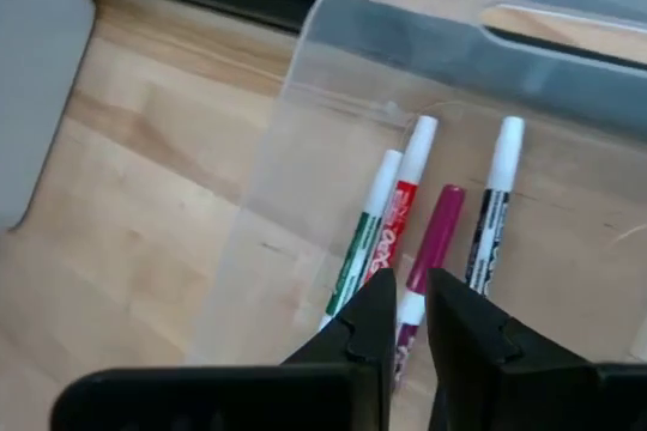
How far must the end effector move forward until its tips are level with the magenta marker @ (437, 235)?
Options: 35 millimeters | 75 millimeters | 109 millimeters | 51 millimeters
51 millimeters
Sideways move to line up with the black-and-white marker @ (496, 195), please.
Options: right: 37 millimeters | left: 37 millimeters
right: 37 millimeters
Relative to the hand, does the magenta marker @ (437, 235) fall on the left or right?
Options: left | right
right
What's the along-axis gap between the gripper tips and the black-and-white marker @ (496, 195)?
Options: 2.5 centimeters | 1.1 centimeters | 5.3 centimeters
5.3 centimeters
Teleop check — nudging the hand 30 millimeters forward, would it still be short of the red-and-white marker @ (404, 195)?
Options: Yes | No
Yes
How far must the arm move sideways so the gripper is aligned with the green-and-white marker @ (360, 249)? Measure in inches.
left: 0.7 inches
